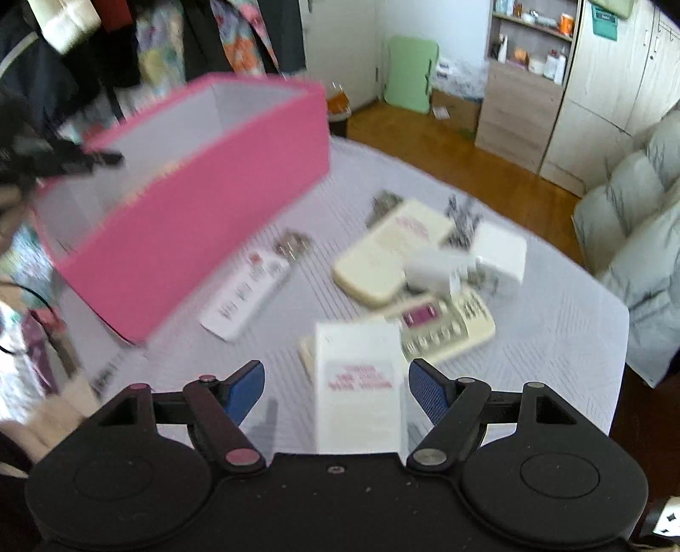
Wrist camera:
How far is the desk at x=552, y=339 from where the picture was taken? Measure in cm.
Somewhere near 23.4 cm.
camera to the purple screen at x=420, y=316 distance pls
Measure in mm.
The purple screen at x=420, y=316 sits about 234 mm away.
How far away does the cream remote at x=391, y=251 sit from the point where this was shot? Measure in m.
It's roughly 0.265 m from the lens.
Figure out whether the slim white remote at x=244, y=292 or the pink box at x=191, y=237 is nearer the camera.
Pretty sure it's the pink box.
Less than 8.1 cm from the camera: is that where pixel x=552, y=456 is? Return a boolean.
true
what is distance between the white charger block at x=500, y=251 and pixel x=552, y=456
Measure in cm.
23.6 cm
